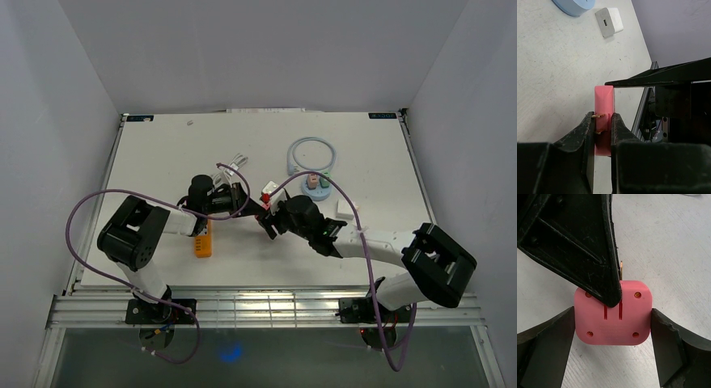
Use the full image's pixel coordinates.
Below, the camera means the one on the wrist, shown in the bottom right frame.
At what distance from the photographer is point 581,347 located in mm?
218

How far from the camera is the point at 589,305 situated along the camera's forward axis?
0.460ft

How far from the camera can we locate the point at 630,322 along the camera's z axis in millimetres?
142

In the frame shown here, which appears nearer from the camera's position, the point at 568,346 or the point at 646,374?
the point at 568,346

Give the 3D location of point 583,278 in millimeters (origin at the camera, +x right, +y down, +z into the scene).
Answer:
(-22, -9, 124)

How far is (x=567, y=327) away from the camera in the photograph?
4.89 inches

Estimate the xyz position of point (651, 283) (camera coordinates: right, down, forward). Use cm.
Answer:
(5.7, -1.2, 24.7)

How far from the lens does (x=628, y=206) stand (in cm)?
27.4

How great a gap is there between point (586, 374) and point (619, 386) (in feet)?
0.150

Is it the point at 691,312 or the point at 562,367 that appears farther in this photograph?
the point at 691,312

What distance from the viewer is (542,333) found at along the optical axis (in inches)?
3.46

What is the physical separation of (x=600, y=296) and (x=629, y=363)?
0.131 metres

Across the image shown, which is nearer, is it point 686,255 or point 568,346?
point 568,346

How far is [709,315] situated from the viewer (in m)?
0.244

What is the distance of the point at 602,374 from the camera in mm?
213

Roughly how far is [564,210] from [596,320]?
0.085 meters

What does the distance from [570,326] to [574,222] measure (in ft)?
0.251
